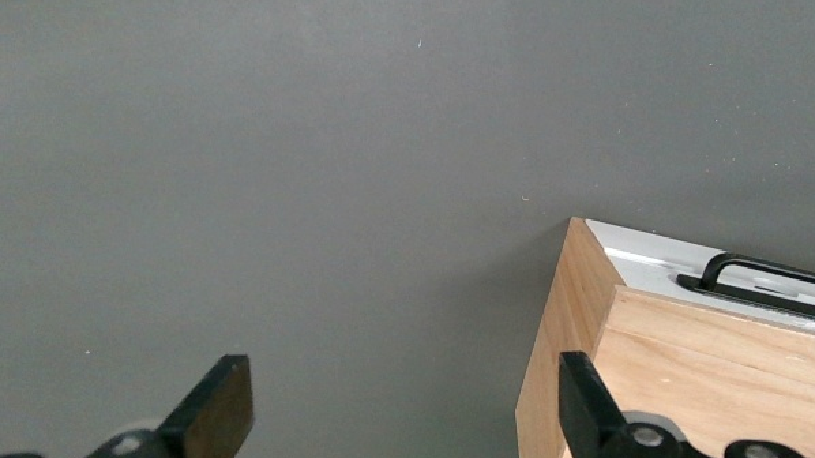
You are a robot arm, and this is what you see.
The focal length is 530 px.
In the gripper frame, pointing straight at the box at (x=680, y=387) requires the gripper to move down.
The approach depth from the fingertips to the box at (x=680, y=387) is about 0.22 metres.
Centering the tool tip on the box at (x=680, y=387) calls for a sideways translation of 0.19 metres to the right.
